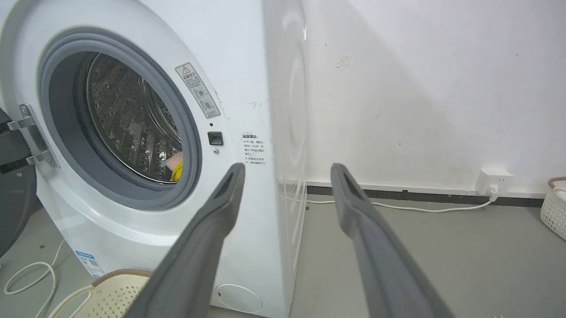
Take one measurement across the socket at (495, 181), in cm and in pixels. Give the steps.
Real span ≈ 10.9 cm
Edges: (477, 180), (510, 182)
Span in the image = √((510 − 477)² + (182 − 180)²) = 33 px
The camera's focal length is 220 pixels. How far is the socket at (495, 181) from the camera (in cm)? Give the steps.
Depth = focal length × real span / span in the image = 220 × 10.9 / 33 = 72.7 cm
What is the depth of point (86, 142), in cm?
47.4
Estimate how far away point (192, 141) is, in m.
0.349
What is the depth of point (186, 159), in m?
0.365
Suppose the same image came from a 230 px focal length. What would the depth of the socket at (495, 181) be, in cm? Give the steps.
Depth = focal length × real span / span in the image = 230 × 10.9 / 33 = 76.0 cm
